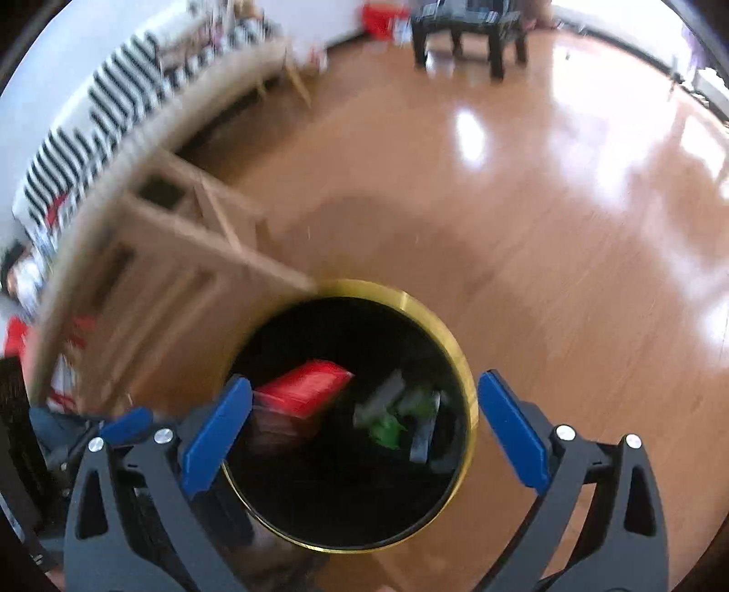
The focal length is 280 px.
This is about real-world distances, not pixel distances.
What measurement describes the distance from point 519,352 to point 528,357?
0.049 ft

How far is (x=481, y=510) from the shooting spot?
27.2cm

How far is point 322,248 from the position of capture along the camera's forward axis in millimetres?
521

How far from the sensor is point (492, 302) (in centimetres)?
38.9

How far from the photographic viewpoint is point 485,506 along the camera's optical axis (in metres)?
0.274

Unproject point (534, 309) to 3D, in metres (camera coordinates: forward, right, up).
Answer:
(0.362, 0.251, -0.017)

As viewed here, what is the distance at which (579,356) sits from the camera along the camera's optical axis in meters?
0.311

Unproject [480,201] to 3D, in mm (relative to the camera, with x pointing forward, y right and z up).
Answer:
(461, 209, 179)

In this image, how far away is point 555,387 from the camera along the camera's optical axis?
1.016 feet

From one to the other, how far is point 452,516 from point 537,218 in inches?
19.37

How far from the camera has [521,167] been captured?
462 millimetres

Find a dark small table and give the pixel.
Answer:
(469,27)

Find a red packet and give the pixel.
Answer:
(305, 387)

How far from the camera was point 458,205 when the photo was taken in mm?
470
